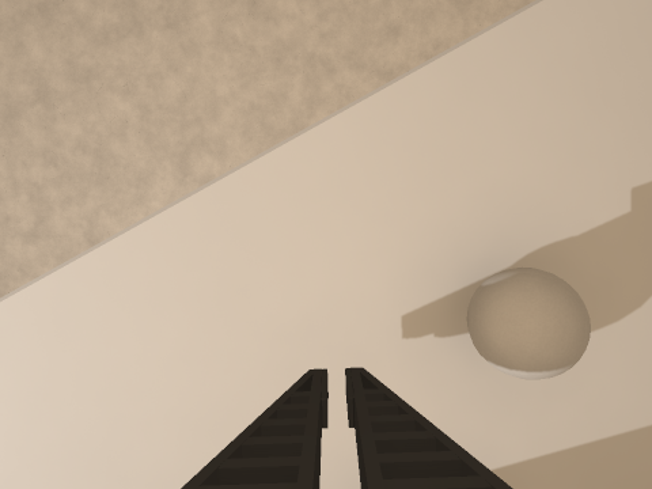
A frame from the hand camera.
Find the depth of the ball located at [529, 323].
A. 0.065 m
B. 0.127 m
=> B
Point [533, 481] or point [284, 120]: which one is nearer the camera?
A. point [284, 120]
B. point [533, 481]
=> B
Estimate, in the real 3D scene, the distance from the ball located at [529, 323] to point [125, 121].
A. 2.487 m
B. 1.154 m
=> B
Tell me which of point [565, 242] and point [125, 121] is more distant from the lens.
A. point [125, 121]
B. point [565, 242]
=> A
